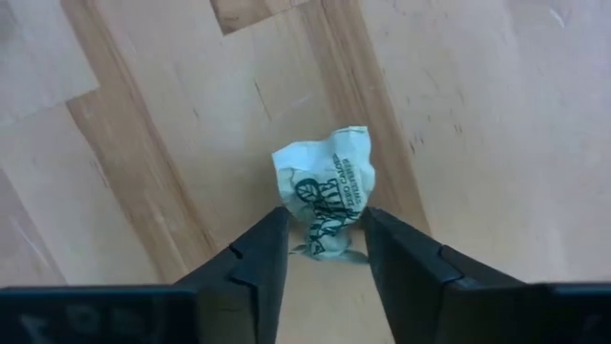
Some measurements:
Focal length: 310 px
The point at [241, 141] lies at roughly 0.10 meters from the camera.
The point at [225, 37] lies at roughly 0.10 meters from the camera.
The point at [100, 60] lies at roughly 0.10 meters from the camera.
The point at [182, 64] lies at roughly 0.10 meters from the camera.
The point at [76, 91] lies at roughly 0.10 meters from the camera.
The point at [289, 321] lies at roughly 0.11 meters from the camera.
